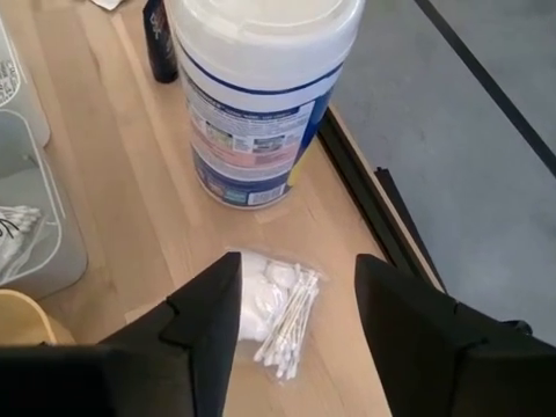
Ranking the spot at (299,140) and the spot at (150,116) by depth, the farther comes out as the spot at (150,116).
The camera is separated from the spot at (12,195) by 33.7 centimeters.
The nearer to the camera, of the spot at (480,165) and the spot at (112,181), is the spot at (112,181).
